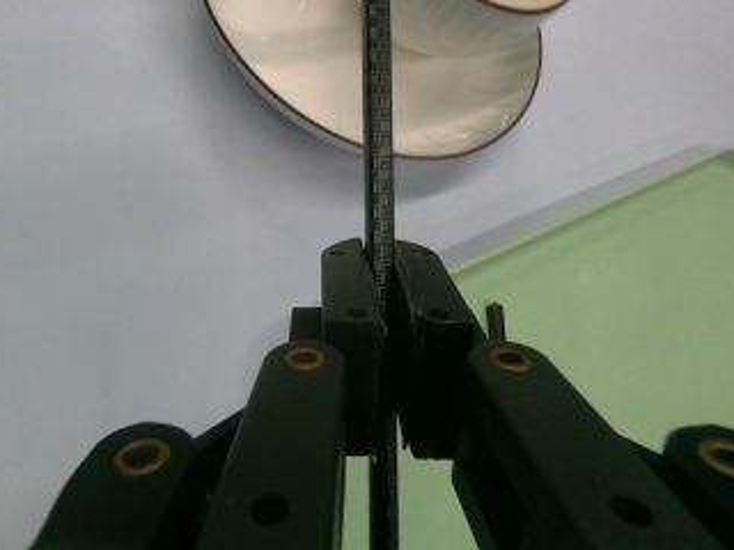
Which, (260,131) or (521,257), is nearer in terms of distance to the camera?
(260,131)

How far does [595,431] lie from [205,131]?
19.9cm

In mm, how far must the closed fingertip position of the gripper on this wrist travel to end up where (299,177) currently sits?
129

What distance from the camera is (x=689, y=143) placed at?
1.182 feet

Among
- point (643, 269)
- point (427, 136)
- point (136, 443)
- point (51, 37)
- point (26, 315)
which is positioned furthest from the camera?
point (643, 269)

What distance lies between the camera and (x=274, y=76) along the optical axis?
22.7 cm

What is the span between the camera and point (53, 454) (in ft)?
0.530

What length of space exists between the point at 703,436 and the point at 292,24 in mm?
239

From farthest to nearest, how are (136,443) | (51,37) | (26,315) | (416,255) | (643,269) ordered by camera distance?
(643,269), (51,37), (26,315), (416,255), (136,443)

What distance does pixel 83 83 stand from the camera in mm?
198

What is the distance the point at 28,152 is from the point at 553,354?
0.830 ft

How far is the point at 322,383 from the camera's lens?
6.8cm

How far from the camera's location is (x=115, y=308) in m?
0.182

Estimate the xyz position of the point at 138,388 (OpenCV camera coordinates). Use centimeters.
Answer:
(-8.5, 4.2, 17.8)

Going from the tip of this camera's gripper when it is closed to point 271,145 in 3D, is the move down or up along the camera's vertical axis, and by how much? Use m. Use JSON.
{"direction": "up", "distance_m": 0.062}

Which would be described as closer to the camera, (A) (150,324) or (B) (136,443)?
(B) (136,443)

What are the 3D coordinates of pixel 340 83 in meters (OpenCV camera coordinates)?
(-0.013, -0.093, 0.242)

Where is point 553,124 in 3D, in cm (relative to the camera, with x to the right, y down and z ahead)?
(11.1, -9.0, 30.9)

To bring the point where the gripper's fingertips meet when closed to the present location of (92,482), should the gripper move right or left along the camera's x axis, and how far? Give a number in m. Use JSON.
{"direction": "left", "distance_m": 0.031}

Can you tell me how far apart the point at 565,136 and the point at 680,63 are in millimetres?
148

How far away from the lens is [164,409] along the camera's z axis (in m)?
0.180

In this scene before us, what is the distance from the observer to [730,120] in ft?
1.268

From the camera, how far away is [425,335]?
0.081m

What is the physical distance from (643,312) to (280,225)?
212 mm

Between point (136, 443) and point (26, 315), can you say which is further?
point (26, 315)

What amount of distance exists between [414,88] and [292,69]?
66 millimetres

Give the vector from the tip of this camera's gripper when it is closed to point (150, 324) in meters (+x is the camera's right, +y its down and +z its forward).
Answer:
(-0.084, 0.017, 0.073)
